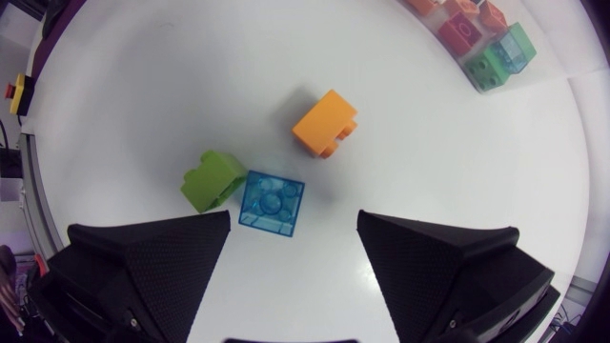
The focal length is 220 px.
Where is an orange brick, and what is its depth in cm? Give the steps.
Location: (327, 124)
Opposite edges: (306, 146), (349, 104)
Span in the image = √((349 - 306)² + (146 - 104)²) = 60 px
Real span ≈ 3.2 cm
Depth = focal length · real span / span in the image = 220 · 3.2 / 60 = 11.7 cm
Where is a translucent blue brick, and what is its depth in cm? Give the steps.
Location: (274, 193)
Opposite edges: (243, 197), (298, 210)
Span in the image = √((298 - 243)² + (210 - 197)²) = 57 px
Real span ≈ 3.1 cm
Depth = focal length · real span / span in the image = 220 · 3.1 / 57 = 12.0 cm
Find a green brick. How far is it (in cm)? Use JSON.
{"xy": [213, 181], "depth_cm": 10.8}
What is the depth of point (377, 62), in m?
0.14
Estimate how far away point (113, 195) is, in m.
0.14
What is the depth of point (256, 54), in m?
0.14
